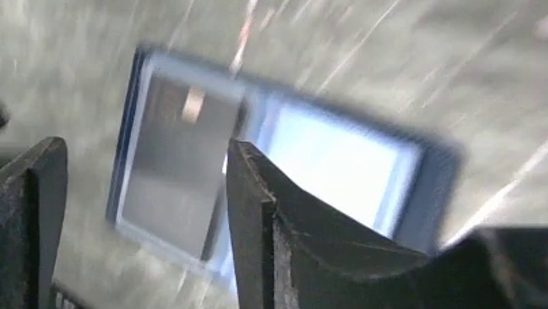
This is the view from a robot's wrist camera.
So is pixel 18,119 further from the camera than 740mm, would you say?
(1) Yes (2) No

(2) No

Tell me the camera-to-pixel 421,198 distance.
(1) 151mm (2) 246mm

(2) 246mm

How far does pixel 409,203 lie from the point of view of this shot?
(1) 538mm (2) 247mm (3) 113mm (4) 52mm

(2) 247mm

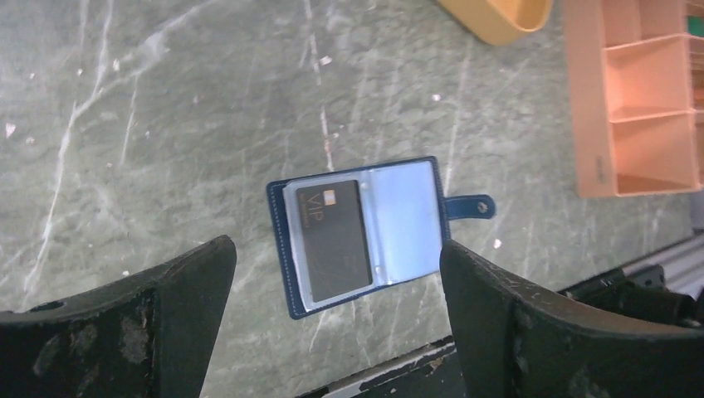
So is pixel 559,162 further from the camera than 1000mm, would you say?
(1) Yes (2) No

(2) No

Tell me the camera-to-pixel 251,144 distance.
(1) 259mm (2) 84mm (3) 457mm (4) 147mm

(1) 259mm

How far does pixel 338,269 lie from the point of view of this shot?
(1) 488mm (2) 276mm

(2) 276mm

